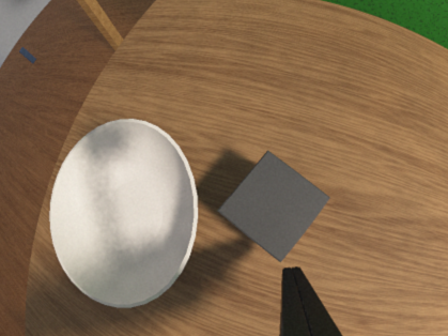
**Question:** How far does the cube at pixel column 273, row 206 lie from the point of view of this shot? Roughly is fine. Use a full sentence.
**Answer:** From the viewpoint of this photo, the cube at pixel column 273, row 206 is 153 mm away.

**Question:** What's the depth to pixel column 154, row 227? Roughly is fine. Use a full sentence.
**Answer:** Along the camera's viewing axis, pixel column 154, row 227 is 220 mm out.

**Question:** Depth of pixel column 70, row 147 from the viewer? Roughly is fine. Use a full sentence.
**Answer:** The range from the camera to pixel column 70, row 147 is 279 mm.

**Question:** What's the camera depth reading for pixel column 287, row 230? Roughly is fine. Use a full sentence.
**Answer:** Pixel column 287, row 230 sits 147 mm from the camera.

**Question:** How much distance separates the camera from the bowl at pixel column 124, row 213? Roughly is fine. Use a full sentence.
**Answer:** Looking through the camera, the bowl at pixel column 124, row 213 is about 230 mm away.

